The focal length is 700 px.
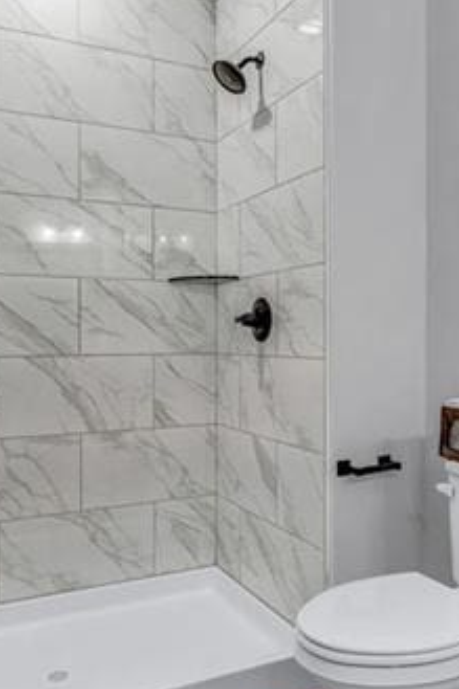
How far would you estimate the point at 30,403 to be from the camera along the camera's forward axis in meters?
2.45

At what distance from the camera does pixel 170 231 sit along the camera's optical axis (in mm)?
2686

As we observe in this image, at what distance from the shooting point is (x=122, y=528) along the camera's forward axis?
2600 millimetres

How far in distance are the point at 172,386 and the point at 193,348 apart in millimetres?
169

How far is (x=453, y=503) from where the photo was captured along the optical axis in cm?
183

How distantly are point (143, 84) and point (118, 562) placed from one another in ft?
5.84

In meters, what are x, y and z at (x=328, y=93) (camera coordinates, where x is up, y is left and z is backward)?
(0.74, -0.29, -2.06)

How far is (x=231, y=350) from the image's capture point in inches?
104

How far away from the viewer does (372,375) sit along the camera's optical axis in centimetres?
212

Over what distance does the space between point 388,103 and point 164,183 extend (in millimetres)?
914

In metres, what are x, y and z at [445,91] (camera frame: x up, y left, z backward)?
(0.77, -0.66, -2.12)

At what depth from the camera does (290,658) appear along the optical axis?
6.70ft

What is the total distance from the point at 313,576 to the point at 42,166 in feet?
5.42

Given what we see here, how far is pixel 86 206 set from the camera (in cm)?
254

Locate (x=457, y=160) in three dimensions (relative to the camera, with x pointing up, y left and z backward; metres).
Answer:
(0.55, -0.68, -2.08)

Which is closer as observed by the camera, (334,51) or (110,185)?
(334,51)

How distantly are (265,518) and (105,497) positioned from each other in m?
0.60

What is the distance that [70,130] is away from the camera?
2.51 m

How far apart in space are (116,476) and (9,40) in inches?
62.0

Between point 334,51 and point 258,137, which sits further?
point 258,137
